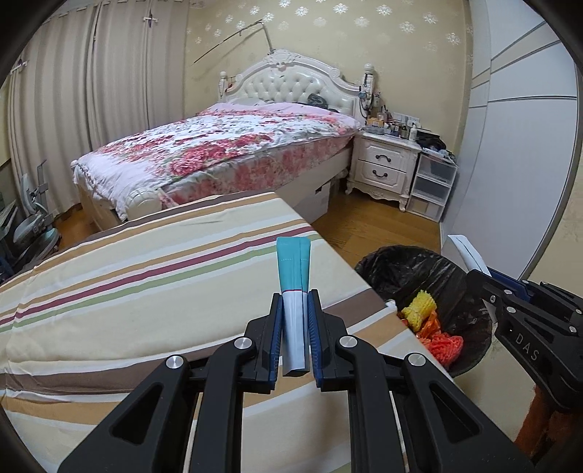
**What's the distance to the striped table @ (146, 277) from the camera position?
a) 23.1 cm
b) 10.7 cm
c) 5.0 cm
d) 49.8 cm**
a) 23.1 cm

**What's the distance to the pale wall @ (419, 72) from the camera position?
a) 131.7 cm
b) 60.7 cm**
a) 131.7 cm

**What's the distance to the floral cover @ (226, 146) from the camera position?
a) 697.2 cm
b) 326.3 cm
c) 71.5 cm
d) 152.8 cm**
c) 71.5 cm

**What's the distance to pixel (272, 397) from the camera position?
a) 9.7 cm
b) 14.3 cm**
b) 14.3 cm

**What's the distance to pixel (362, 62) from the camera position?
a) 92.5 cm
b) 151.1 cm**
b) 151.1 cm

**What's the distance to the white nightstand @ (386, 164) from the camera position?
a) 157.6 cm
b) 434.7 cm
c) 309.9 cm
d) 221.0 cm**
a) 157.6 cm

